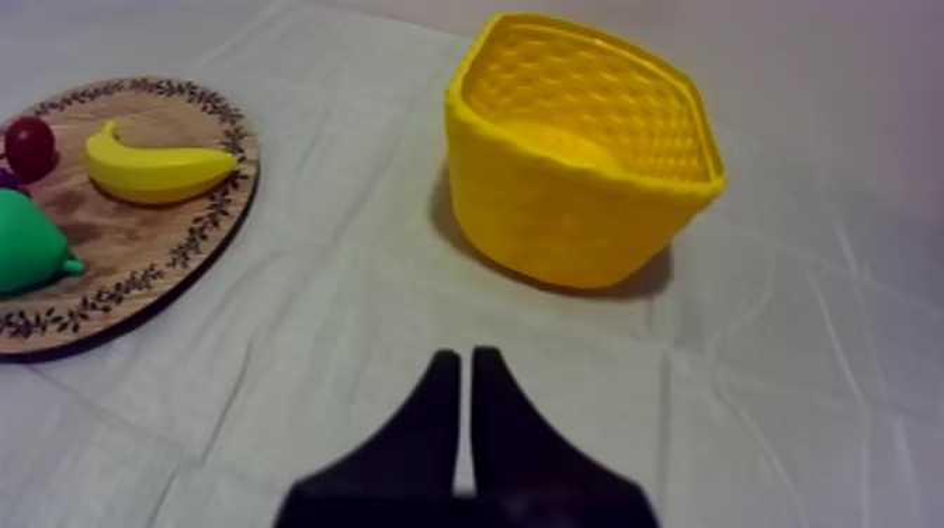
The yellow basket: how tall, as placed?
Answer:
I'd say 10.7 centimeters.
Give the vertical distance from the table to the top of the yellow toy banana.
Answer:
Its top is 3.6 centimeters up.
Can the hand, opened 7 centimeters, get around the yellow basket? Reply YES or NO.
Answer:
NO.
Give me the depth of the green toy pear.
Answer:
24.6 centimeters.
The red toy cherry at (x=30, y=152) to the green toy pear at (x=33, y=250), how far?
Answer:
Around 12.5 centimeters.
